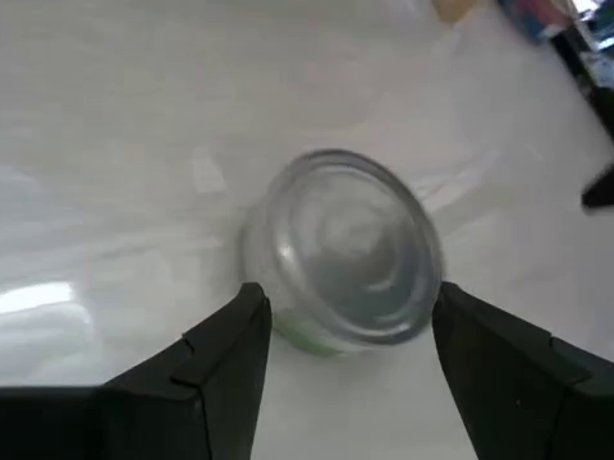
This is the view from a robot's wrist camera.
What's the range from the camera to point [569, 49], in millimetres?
498
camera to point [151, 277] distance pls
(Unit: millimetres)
151
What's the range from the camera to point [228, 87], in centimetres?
20.7
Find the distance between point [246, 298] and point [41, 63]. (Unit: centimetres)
13.9
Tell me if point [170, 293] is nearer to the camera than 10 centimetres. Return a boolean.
false
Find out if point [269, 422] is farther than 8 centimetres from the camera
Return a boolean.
true
